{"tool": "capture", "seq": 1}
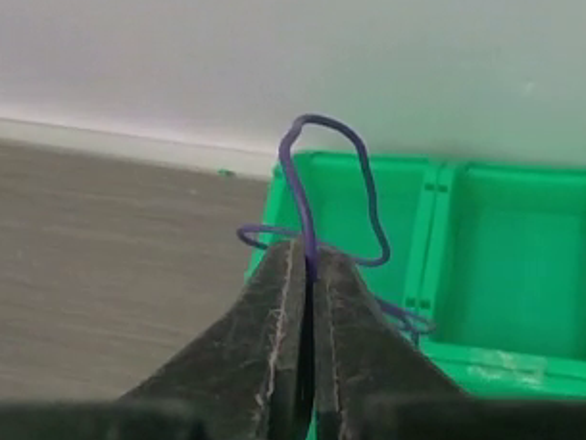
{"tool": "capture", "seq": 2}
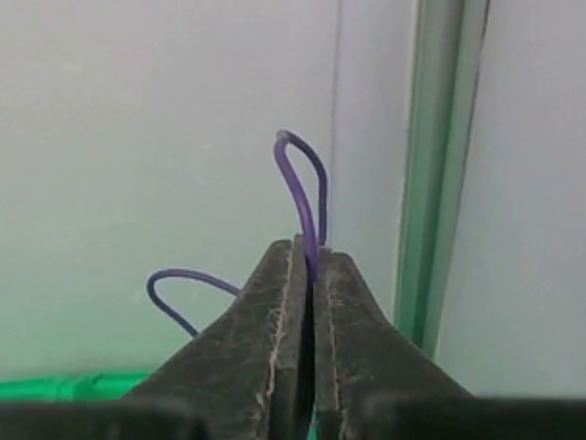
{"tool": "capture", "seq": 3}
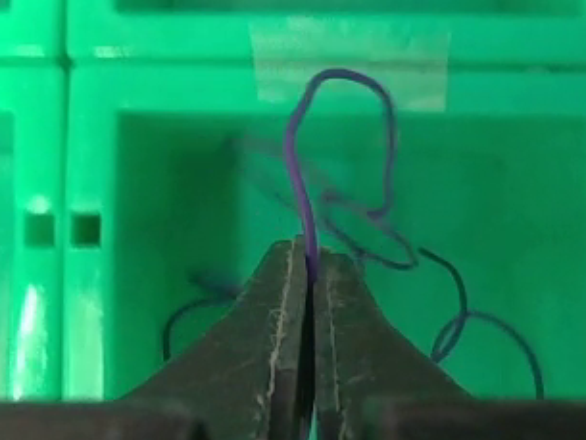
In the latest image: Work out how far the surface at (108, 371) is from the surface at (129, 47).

~6.7 cm

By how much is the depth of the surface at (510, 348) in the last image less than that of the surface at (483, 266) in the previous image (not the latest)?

21.3 cm

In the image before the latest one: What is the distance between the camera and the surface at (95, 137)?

~50.0 cm

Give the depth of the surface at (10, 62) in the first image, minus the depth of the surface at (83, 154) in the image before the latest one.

22.5 cm

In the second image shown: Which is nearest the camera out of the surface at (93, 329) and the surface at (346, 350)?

the surface at (346, 350)

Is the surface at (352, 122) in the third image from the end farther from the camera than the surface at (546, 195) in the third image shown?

yes

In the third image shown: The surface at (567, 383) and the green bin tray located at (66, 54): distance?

~13.3 cm

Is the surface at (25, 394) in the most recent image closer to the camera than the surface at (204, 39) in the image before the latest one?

yes

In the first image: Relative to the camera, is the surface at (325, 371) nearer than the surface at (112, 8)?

yes

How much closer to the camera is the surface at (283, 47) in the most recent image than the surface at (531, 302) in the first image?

43.1 cm

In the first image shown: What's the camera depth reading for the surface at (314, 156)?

~66.8 cm

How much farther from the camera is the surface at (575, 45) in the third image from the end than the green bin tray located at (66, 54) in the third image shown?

34.0 cm

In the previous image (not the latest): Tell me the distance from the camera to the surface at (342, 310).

~11.1 cm

